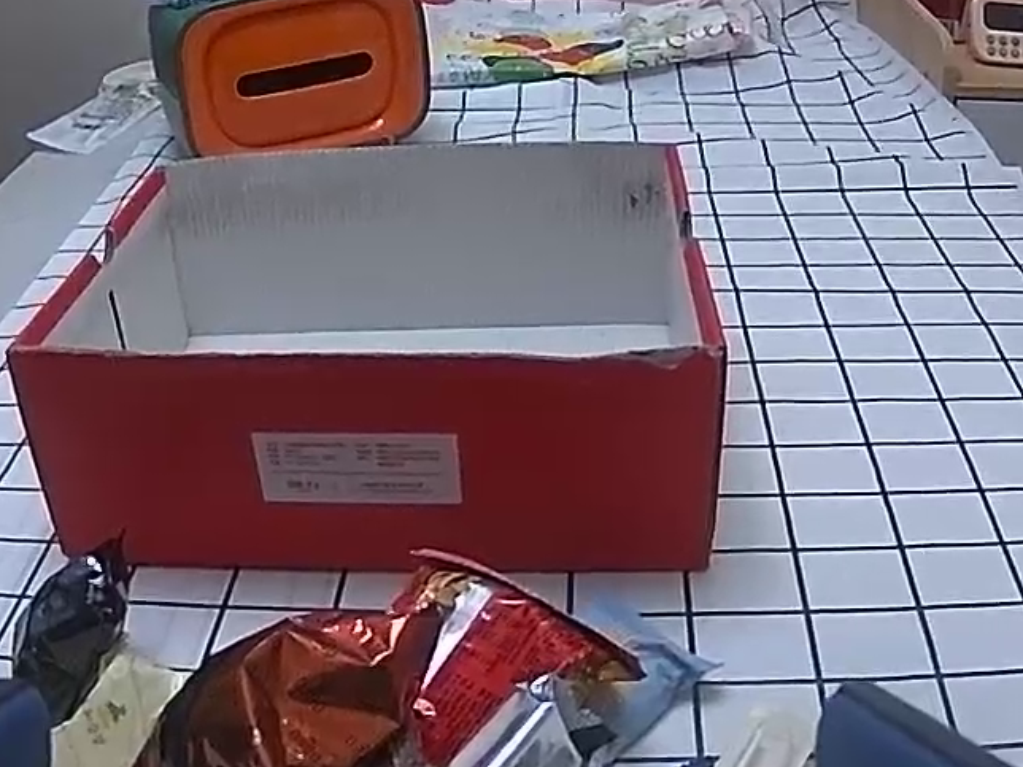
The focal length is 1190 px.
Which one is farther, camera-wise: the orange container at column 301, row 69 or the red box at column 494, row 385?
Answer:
orange container
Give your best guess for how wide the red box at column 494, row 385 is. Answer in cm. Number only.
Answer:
27.8
